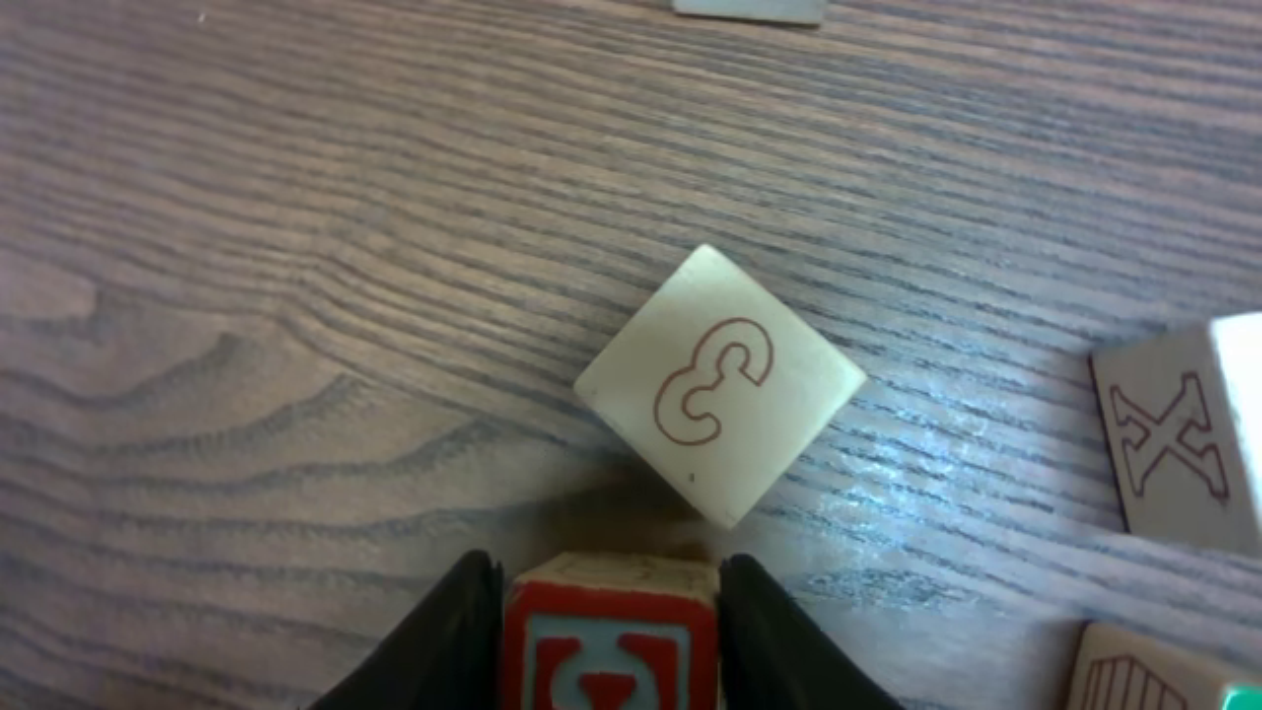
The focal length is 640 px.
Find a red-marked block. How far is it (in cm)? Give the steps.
Location: (606, 653)
Endpoints: (503, 631), (716, 631)
Apparent size = 716 - 503 = 213 px
Real size ≈ 2.6 cm
Distance from the camera = focal length · real size / apparent size = 640 · 2.6 / 213 = 7.8 cm
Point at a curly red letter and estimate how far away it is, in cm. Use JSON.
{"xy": [720, 411], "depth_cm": 8.8}
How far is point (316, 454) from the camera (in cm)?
13.0
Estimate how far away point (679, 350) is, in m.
0.09
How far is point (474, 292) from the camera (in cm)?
13.0
